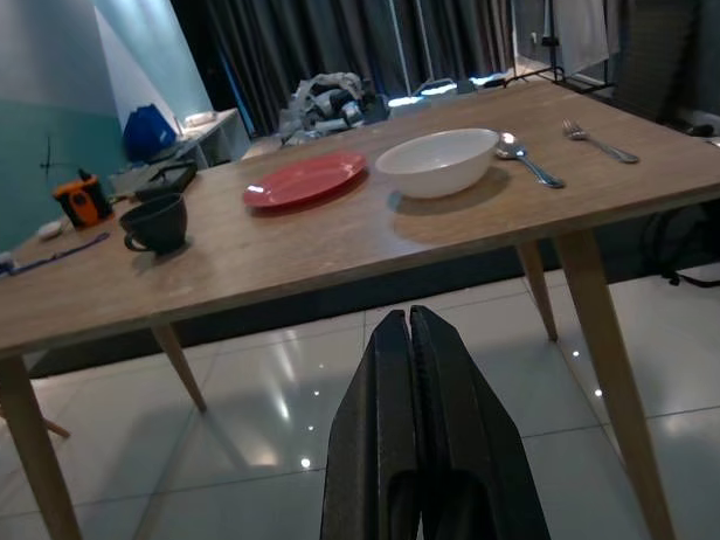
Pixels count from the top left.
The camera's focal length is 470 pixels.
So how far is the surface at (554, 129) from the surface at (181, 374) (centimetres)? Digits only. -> 117.3
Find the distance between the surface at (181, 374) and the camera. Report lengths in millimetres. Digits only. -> 1389
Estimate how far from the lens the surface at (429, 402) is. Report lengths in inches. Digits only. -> 3.0
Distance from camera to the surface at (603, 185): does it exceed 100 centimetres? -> nope
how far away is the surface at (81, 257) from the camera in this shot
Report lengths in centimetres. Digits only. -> 80.3
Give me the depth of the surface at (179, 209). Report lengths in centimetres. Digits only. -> 69.7
